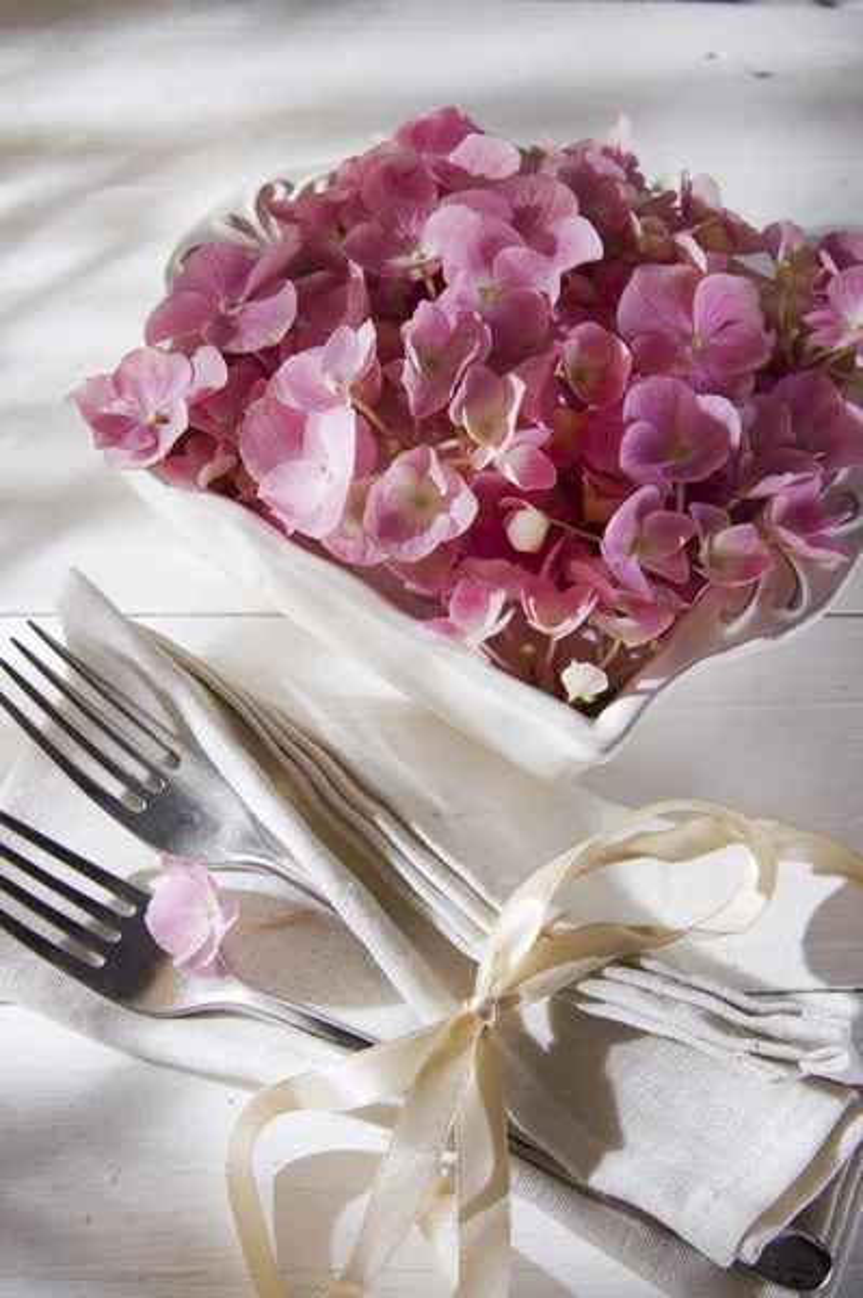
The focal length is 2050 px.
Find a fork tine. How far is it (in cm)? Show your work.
Pixel: (87, 710)
Endpoints: (11, 639), (163, 782)
Size in the image = sqrt((163 - 11)^2 + (782 - 639)^2) = 209 px
Actual size ≈ 4.7 cm
Depth = focal length * actual size / size in the image = 2050 * 4.7 / 209 = 46.1 cm
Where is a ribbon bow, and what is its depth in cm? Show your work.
Pixel: (474, 1063)
Endpoints: (267, 1296), (717, 808)
Size in the image = sqrt((717 - 267)^2 + (1296 - 808)^2) = 664 px
Actual size ≈ 13.8 cm
Depth = focal length * actual size / size in the image = 2050 * 13.8 / 664 = 42.6 cm
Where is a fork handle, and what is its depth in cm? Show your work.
Pixel: (775, 1255)
Endpoints: (230, 996), (822, 1286)
Size in the image = sqrt((822 - 230)^2 + (1286 - 996)^2) = 659 px
Actual size ≈ 13.7 cm
Depth = focal length * actual size / size in the image = 2050 * 13.7 / 659 = 42.6 cm
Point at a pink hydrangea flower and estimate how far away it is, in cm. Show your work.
Pixel: (145, 403)
Endpoints: (94, 440), (217, 353)
Size in the image = sqrt((217 - 94)^2 + (440 - 353)^2) = 151 px
Actual size ≈ 3.3 cm
Depth = focal length * actual size / size in the image = 2050 * 3.3 / 151 = 44.8 cm
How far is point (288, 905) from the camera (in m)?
0.458
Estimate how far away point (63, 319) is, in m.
0.527
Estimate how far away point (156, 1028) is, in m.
0.445
